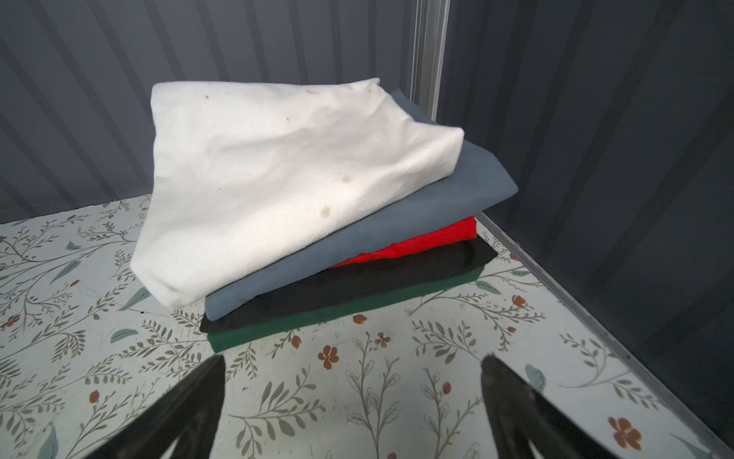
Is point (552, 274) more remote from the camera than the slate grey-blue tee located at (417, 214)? yep
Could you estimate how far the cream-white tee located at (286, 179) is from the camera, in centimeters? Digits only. 19.0
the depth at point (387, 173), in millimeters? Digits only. 171
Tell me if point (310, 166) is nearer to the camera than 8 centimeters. nope
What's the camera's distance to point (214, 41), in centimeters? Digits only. 34.6
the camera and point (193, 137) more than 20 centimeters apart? yep
